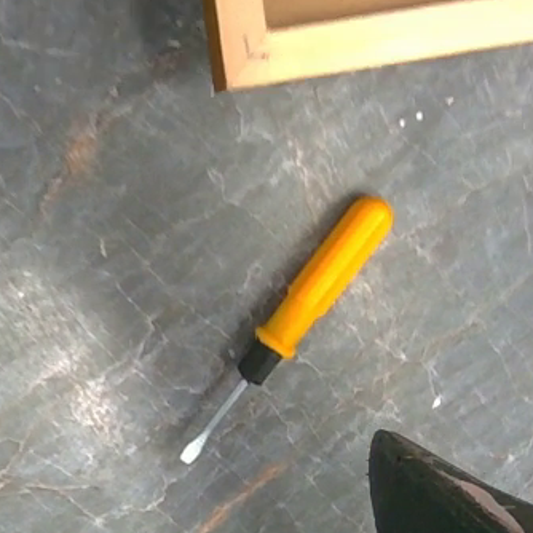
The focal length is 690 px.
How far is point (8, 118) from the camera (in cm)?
24.7
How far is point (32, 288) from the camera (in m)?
0.27
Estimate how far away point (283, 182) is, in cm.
27.4
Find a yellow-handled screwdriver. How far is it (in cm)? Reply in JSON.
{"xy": [359, 232], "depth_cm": 27.3}
